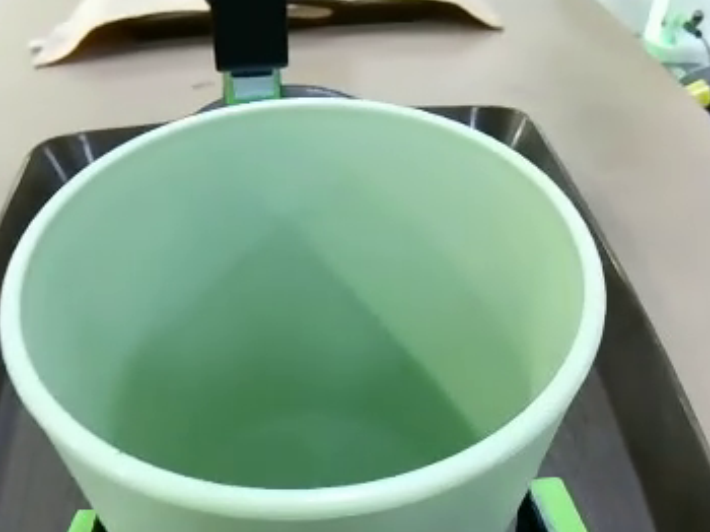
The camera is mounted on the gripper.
What's the depth to the surface at x=485, y=41, in centimeters?
Answer:
around 55.9 cm
Need depth of the surface at x=100, y=329 from the camera. I need it in centimeters.
Answer:
around 11.5 cm
is the surface at x=690, y=262 more distant from the lens than the surface at x=1, y=407
True or false?
Answer:
true
Check whether the distance from the camera to the surface at x=268, y=202 is below 20 cm. True or false?
Answer:
true
Work out how far the surface at x=648, y=461 is from the camera's viewpoint. I need it in centimeters.
Answer:
around 25.8 cm
What's the as-the-crow-flies distance from the surface at x=1, y=407 to the surface at x=690, y=262, in centimeters?
Answer:
around 33.9 cm
Distance between the surface at x=268, y=202 and the surface at x=485, y=41 please
I need it in centimeters.
Answer:
around 47.2 cm
